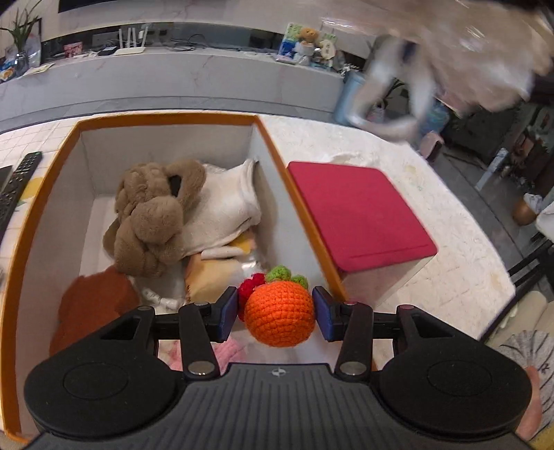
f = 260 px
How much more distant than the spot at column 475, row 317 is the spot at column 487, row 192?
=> ~163.2 cm.
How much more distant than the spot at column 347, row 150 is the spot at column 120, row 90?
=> ~72.9 cm.
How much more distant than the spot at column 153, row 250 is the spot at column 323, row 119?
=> ~152.0 cm.
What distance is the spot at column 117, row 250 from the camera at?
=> ~18.2 cm.
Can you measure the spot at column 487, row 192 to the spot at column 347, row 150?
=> ~242.0 cm.
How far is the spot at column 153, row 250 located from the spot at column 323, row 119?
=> ~178.3 cm.
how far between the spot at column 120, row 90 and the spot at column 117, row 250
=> ~169.2 cm.
